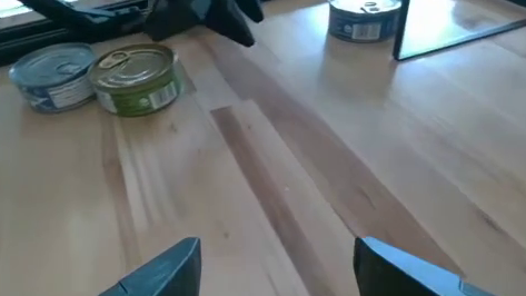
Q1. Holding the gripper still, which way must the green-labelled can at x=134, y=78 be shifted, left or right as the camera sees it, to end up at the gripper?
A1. right

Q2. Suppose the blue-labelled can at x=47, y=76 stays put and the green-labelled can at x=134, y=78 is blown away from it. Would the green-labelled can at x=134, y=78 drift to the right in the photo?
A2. yes

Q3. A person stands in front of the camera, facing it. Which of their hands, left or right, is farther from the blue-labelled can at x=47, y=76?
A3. left

